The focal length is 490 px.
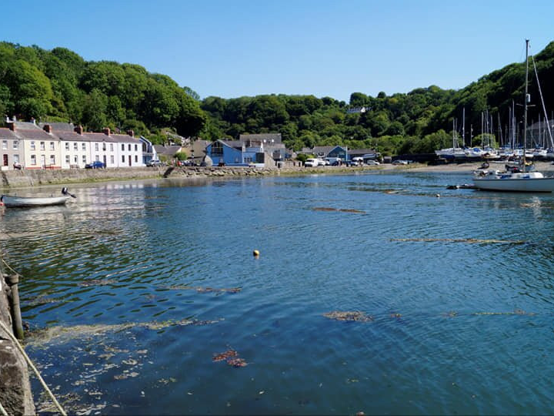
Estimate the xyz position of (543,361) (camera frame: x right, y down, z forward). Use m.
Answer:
(5.26, 3.03, 9.77)

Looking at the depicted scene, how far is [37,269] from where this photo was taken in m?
17.5

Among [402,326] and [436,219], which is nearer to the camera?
[402,326]

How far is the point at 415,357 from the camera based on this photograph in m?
9.85

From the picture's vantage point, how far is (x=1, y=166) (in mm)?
67840

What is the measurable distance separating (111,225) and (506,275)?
73.0 ft

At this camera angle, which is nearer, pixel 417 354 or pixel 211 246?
pixel 417 354

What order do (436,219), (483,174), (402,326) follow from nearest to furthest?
(402,326), (436,219), (483,174)

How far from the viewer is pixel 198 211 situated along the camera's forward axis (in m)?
38.0

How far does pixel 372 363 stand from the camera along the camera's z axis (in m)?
9.58

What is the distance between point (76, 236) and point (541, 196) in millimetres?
41604

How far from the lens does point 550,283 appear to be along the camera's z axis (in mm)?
15565

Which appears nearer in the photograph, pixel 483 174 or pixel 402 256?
pixel 402 256

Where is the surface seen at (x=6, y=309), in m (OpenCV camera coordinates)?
(-4.86, 1.82, 8.72)

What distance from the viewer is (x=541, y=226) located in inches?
1113

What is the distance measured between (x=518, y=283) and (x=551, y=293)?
1.24 m

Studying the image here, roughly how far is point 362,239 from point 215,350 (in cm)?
1521

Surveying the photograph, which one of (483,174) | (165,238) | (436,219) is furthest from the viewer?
(483,174)

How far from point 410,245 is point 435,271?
210 inches

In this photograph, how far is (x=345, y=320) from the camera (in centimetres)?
1206

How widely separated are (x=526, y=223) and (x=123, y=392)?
90.2 feet

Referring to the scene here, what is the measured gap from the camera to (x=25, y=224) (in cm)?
3075

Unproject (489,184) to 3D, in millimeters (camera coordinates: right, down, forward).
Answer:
(22381, -2463, 52030)
